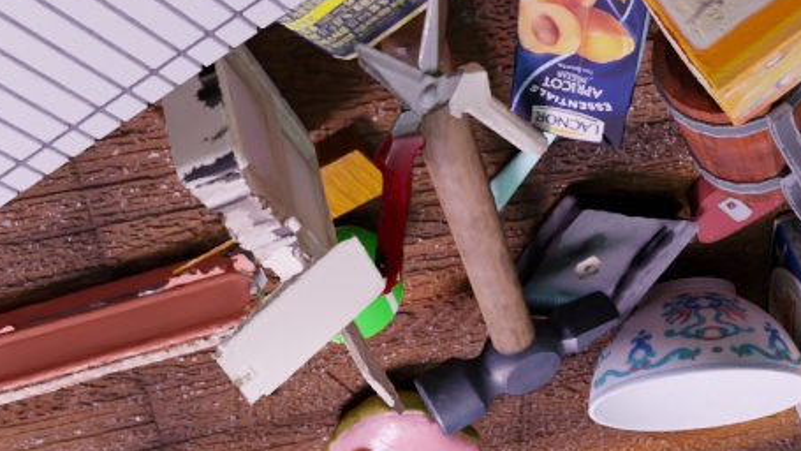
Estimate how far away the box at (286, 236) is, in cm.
74.8
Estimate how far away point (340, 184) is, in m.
0.87
